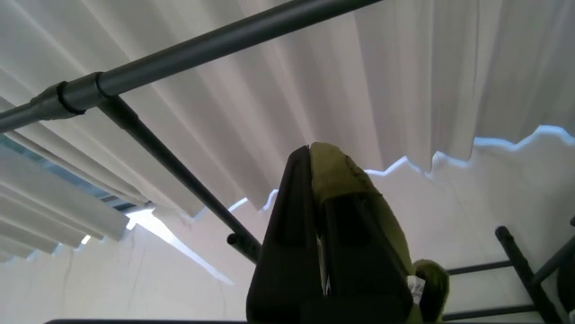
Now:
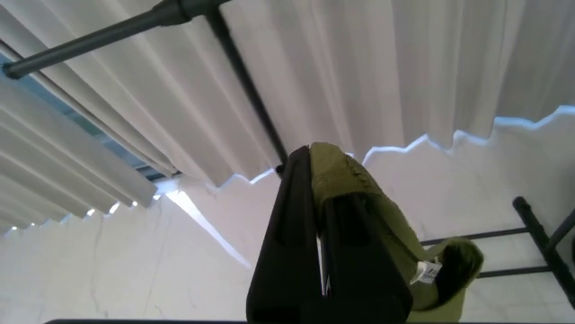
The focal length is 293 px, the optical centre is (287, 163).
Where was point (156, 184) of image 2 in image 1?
[128, 214]
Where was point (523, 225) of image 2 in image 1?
[506, 258]
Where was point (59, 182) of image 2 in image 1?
[19, 220]
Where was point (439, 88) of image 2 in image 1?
[415, 114]
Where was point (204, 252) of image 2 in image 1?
[177, 290]
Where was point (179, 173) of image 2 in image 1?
[151, 202]
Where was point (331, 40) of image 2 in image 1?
[296, 71]
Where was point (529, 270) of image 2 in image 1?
[513, 310]
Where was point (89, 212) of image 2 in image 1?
[58, 247]
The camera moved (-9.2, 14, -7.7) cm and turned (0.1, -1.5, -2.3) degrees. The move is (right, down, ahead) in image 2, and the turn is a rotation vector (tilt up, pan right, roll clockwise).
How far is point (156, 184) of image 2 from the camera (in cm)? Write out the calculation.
Same point in image 1: (128, 214)
Lens distortion: small
Without the rotation = (128, 214) rotated by (-0.1, 1.5, 2.3) degrees = (136, 208)
Parallax in y = 208 − 184 = 24 px
Pixels from centre = 208 − 163 = 45 px
Depth = (focal length × move down − pixels from centre × move ahead) / parallax = (293 × 14 − 45 × (-7.7)) / 24 = (4102 − (-346.5)) / 24 = 4448.5 / 24 = 185.4 cm
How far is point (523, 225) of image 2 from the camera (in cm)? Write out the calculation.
Same point in image 1: (506, 258)
Lens distortion: small
Without the rotation = (506, 258) rotated by (-0.1, 1.5, 2.3) degrees = (514, 270)
Parallax in y = 270 − 225 = 45 px
Pixels from centre = 270 − 163 = 107 px
Depth = (focal length × move down − pixels from centre × move ahead) / parallax = (293 × 14 − 107 × (-7.7)) / 45 = (4102 − (-823.9)) / 45 = 4925.9 / 45 = 109.5 cm
